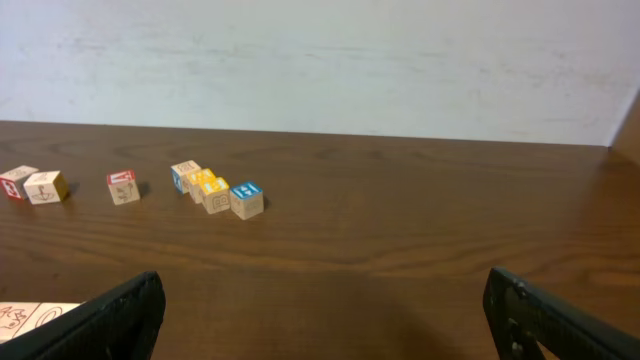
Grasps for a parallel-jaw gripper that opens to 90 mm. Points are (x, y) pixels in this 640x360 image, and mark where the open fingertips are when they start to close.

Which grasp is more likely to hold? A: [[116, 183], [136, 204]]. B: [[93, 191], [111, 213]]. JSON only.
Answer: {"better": "A", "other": "slips"}

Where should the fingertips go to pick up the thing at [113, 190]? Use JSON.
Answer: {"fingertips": [[98, 200], [150, 185]]}

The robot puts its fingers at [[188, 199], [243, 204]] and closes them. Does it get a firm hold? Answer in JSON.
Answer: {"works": false, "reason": "finger_hits_object"}

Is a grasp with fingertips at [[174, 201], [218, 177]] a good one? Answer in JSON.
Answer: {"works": true}

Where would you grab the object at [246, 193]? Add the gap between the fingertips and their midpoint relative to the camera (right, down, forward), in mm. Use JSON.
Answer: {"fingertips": [[179, 208], [228, 180]], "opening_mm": 80, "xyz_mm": [-143, 19, 416]}

